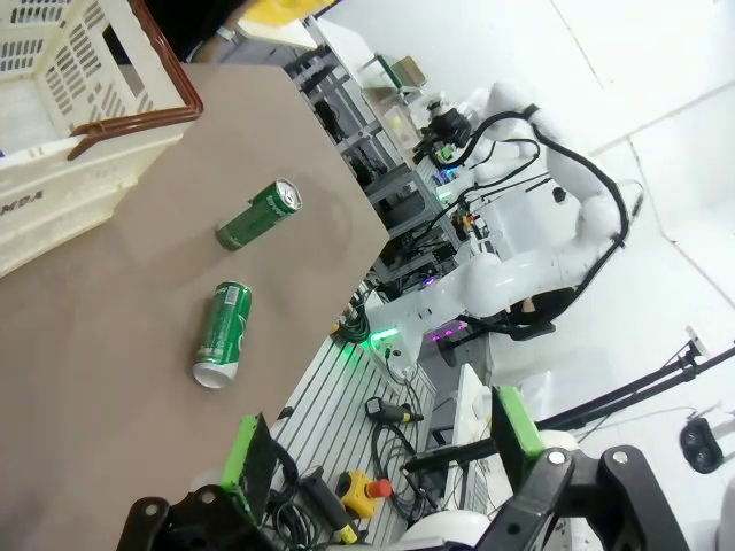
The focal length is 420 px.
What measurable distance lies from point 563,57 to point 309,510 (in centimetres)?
436.0

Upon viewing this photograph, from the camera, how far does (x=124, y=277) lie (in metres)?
0.46

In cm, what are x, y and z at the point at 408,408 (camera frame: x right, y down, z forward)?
(14.1, 36.6, 119.2)

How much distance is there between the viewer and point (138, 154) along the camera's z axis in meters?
0.35

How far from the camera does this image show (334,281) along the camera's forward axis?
1.00m

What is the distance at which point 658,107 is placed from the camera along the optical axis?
3.36 meters

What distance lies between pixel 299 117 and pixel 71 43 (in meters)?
0.97

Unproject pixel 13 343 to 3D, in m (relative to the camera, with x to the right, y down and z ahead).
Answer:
(-0.333, 0.057, 0.297)

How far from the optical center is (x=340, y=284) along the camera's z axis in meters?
1.02

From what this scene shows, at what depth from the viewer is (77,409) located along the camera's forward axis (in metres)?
0.34

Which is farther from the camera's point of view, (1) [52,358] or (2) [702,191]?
(2) [702,191]

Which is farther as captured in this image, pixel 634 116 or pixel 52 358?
pixel 634 116

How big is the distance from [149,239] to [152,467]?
12.07 inches

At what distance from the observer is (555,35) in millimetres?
3293

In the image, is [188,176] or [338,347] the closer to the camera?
[188,176]

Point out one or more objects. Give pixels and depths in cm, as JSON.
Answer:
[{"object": "red stop button", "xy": [372, 490], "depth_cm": 81.4}, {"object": "basket", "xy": [70, 114], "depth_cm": 40.9}, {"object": "standing can", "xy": [258, 215], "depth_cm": 63.2}]

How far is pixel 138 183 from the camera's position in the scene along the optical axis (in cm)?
53.3

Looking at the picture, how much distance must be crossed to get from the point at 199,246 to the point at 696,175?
17.058ft
